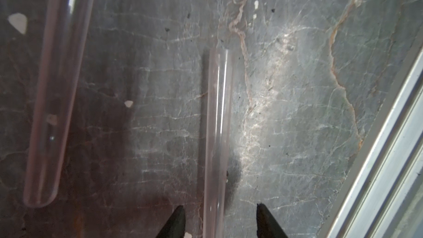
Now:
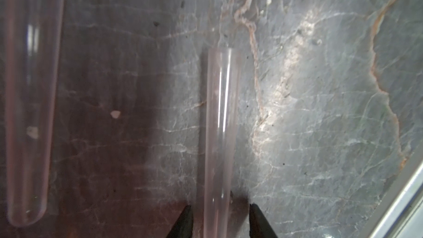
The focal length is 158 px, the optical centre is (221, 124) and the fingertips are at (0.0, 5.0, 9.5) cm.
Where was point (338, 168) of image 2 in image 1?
[312, 148]
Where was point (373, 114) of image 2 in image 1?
[336, 104]
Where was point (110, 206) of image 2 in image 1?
[118, 189]
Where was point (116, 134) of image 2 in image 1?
[128, 121]
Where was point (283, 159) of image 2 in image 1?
[268, 142]
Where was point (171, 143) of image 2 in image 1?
[176, 128]
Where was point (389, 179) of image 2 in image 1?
[352, 157]
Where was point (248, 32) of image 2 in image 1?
[240, 38]
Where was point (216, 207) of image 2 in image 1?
[215, 187]
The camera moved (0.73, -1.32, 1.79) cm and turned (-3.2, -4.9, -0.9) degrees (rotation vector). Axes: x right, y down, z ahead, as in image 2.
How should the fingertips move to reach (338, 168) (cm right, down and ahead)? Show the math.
In image 1: (312, 148)
Lens distortion: small
Without the rotation = (312, 148) rotated by (3.2, 4.9, 0.9) degrees = (330, 142)
Disparity in y = 142 - 168 = -26 px
Pixels from centre = 142 - 124 = 18 px
Depth = (focal length * move down - pixels from centre * move ahead) / disparity = (158 * (-1.32) - 18 * 1.79) / (-26) = (-208.56 - 32.22) / (-26) = -240.78 / (-26) = 9.3 cm
Right of the camera ≈ 6.9 cm
Down from the camera ≈ 2.4 cm
Offset = (right, down, depth) - fingertips = (6.9, 2.4, 9.3) - (0.0, 5.0, 9.5) = (6.9, -2.6, -0.2) cm
Between the fingers? no
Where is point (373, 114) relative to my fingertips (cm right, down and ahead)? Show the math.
In image 1: (336, 104)
Lens distortion: small
Without the rotation = (336, 104) rotated by (3.2, 4.9, 0.9) degrees = (360, 95)
Disparity in y = 95 - 114 = -19 px
Pixels from centre = 95 - 124 = -29 px
Depth = (focal length * move down - pixels from centre * move ahead) / disparity = (158 * (-1.32) - (-29) * 1.79) / (-19) = (-208.56 - (-51.91)) / (-19) = -156.65 / (-19) = 8.2 cm
Right of the camera = (x - centre x) * depth / focal length = (373 - 221) * 8.2 / 158 = 7.9 cm
Down from the camera = (y - centre y) * depth / focal length = (114 - 124) * 8.2 / 158 = -0.5 cm
Offset = (right, down, depth) - fingertips = (7.9, -0.5, 8.2) - (0.0, 5.0, 9.5) = (7.9, -5.5, -1.3) cm
Between the fingers? no
